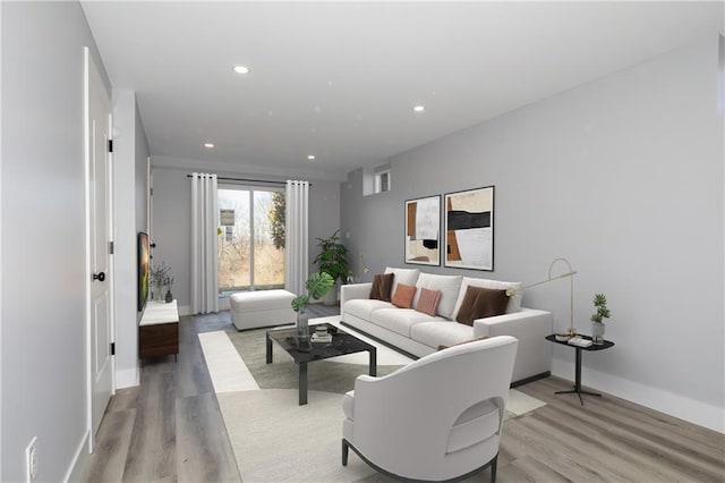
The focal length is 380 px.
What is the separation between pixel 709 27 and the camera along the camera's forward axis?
2.50m

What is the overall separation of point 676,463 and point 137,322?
14.1 ft

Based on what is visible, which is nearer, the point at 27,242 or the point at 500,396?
the point at 27,242

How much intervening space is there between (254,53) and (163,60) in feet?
2.42

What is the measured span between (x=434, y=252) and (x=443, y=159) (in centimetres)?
126

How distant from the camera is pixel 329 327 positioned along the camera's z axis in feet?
12.9

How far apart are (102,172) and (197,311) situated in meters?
4.10

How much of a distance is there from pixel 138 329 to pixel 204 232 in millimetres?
3044

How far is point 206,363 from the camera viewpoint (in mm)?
3924

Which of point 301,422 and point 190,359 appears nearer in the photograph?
point 301,422

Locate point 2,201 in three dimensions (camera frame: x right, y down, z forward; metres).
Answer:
(-1.17, -0.13, 1.23)

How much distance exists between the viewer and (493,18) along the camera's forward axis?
239cm

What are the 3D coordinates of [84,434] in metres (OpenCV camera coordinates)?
(-1.60, 1.11, 2.19)

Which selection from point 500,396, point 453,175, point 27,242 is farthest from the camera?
point 453,175

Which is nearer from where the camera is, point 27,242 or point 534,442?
point 27,242

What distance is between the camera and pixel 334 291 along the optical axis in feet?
25.3

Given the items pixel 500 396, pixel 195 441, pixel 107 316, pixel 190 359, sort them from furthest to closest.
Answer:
pixel 190 359 > pixel 107 316 > pixel 195 441 > pixel 500 396

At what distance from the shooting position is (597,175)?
3309 mm

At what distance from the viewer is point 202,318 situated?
244 inches

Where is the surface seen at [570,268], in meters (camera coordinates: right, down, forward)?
(1.93, 0.25, 3.53)

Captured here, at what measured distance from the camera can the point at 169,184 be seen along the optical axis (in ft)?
21.4

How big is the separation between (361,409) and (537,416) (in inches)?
62.0

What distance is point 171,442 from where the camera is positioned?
2406 mm
